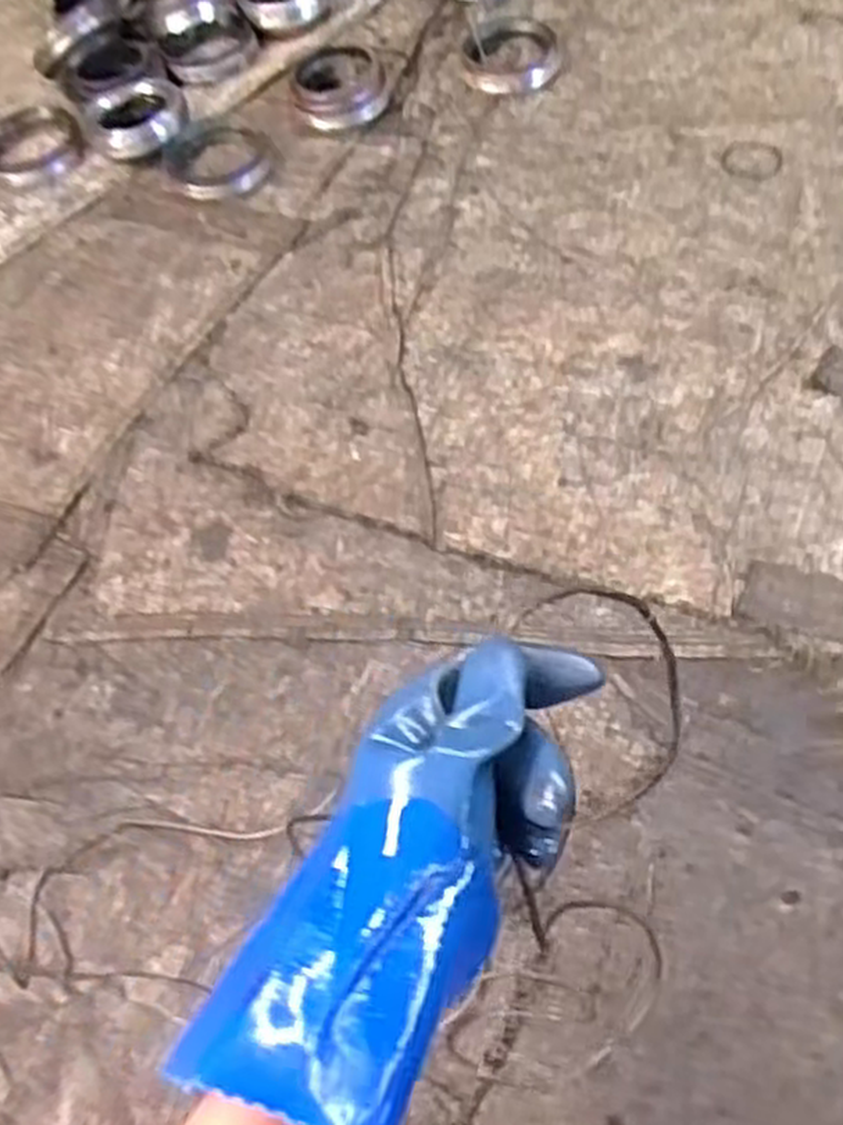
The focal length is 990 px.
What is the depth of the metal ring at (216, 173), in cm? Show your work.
Edges: (163, 160), (277, 160)
Actual size ≈ 16.9 cm
Apparent size = 277 - 163 = 114 px
Distance = focal length × actual size / apparent size = 990 × 16.9 / 114 = 146.8 cm
